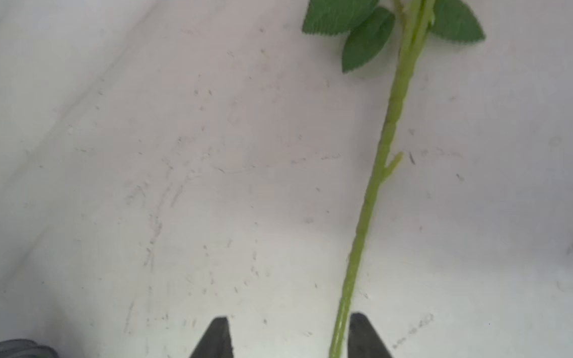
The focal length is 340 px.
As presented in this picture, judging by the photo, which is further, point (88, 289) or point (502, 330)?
point (88, 289)

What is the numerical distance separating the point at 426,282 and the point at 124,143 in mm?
181

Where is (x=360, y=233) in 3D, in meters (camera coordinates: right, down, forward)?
(0.034, 0.023, 0.160)

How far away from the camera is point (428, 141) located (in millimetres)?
152

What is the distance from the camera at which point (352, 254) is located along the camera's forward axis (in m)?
0.162

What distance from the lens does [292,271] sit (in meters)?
0.171

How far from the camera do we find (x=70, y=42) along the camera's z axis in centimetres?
22.6

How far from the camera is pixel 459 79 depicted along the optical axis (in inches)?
5.81

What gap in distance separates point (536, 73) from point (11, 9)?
34.4cm

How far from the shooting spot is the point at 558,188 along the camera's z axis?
0.136m

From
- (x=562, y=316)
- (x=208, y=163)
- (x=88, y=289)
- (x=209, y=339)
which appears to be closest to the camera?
(x=209, y=339)

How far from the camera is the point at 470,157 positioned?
0.146 meters

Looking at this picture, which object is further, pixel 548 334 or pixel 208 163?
pixel 208 163

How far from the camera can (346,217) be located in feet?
0.535

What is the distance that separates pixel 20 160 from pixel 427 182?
26.5 centimetres

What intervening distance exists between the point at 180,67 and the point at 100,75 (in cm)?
6.2

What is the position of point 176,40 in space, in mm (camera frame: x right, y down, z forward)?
(-66, -79, 197)

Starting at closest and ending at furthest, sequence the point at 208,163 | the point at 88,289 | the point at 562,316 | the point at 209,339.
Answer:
the point at 209,339 < the point at 562,316 < the point at 208,163 < the point at 88,289

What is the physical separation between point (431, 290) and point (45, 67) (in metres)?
0.275

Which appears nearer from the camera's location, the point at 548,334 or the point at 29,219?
the point at 548,334

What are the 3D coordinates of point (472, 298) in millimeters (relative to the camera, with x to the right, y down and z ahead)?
(77, 45, 146)

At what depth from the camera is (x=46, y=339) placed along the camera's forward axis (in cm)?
22.3

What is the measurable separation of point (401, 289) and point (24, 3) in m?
0.313
